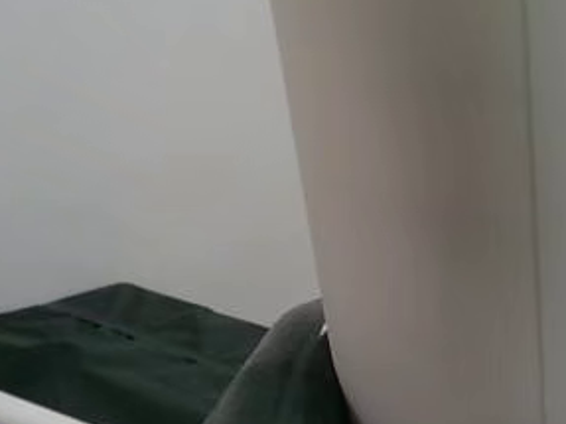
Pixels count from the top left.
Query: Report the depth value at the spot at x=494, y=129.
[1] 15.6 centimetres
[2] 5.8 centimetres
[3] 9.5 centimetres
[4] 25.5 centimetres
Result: 2
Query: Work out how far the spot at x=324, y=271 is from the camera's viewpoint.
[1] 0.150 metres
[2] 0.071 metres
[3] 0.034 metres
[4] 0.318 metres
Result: 2
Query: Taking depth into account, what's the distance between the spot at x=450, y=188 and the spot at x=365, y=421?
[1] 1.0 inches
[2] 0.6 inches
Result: 1
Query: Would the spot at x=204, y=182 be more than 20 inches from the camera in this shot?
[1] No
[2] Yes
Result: 2
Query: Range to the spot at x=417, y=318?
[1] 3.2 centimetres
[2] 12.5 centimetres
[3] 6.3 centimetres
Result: 3
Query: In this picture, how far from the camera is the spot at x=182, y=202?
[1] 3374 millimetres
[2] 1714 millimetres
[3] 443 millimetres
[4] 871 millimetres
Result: 4
